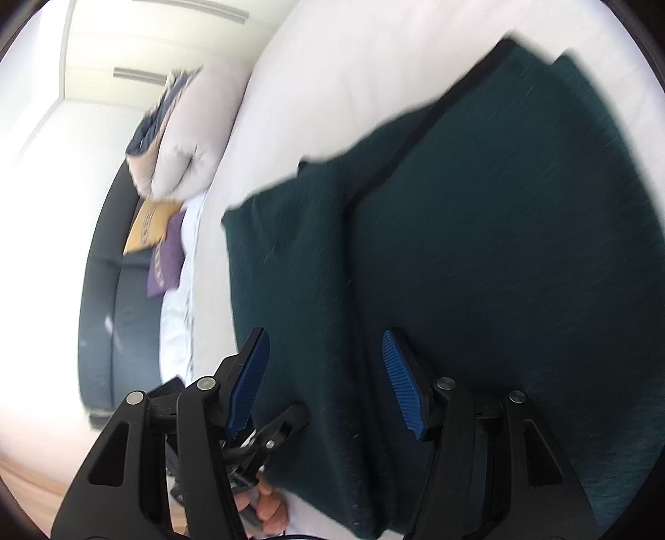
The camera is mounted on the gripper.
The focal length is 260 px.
Give me the direct distance from the spot at column 131, row 331 to the folded pale duvet at column 187, row 137. I need it in metres. Tell me briefly.
Roughly 1.26 meters in a straight line.
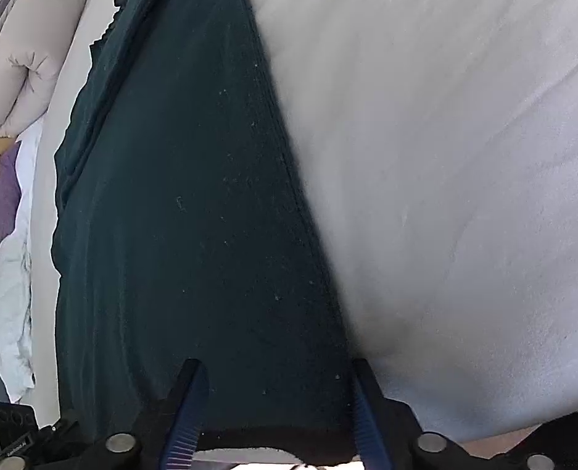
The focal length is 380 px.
Give me the direct distance from the rolled duvet at column 8, row 72 to the spot at column 191, row 251. I need it in metres. Tell me briefly.
Roughly 1.62 meters in a straight line.
